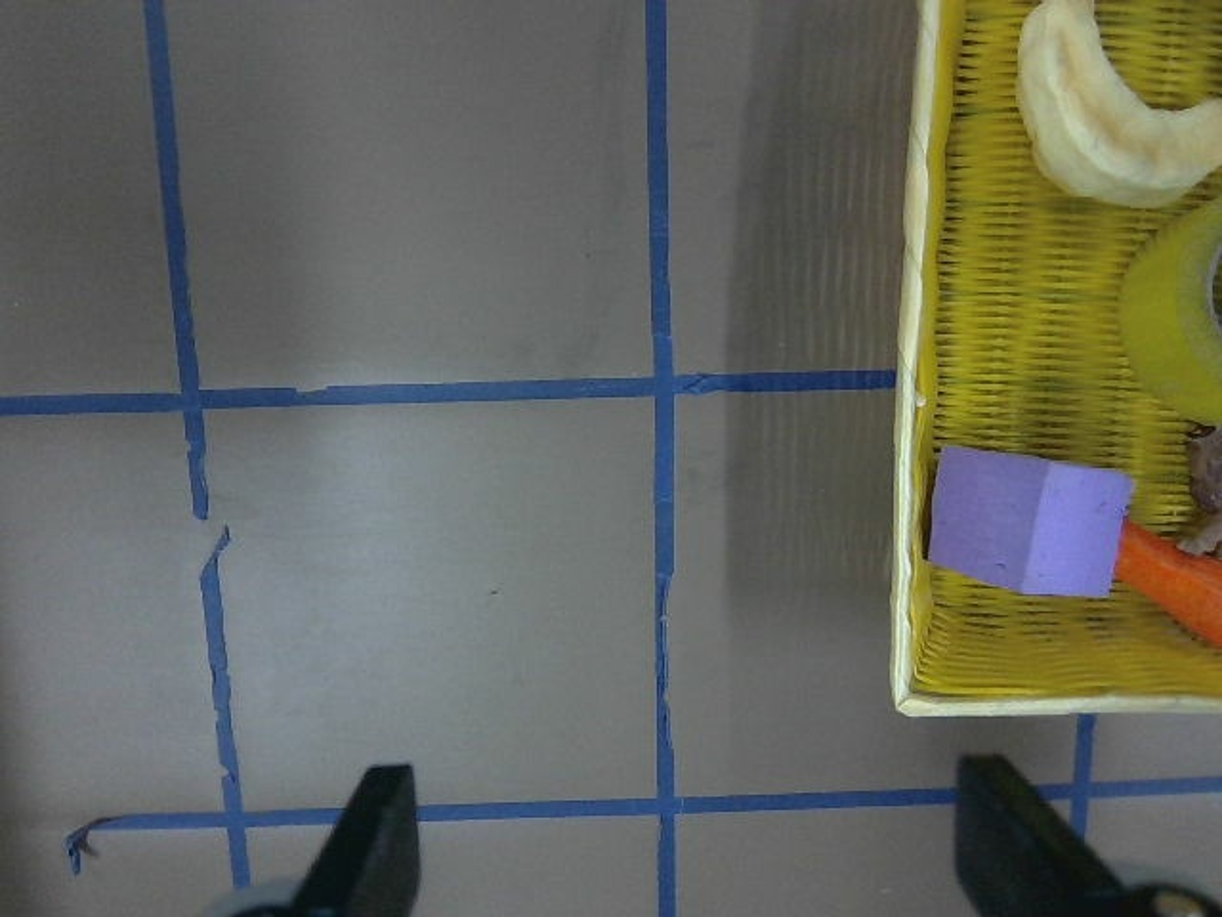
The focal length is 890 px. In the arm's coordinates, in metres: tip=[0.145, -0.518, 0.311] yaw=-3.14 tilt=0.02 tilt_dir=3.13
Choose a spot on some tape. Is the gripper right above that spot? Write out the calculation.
Tape: pixel (1169, 319)
Where the gripper would land: (629, 502)
Gap right in the image ~ 0.247 m
Gap up in the image ~ 0.088 m
Image right, in the arm's axes = (cos(yaw), sin(yaw)) = (cos(-3.14), sin(-3.14)) = (-1.000, -0.002)
Image up, in the arm's axes = (-sin(yaw), cos(yaw)) = (0.002, -1.000)
Move = gap right * image right + gap up * image up = 0.247 * (-1.000, -0.002) + 0.088 * (0.002, -1.000) = (-0.247, -0.088) m
New position = tip + move = (0.145, -0.518) + (-0.247, -0.088) = (-0.102, -0.606) m
Distance to move = sqrt((-0.247)**2 + (-0.088)**2) = 0.262 m
Lined up (within 0.02 m)? 0.262 >= 0.02, so no
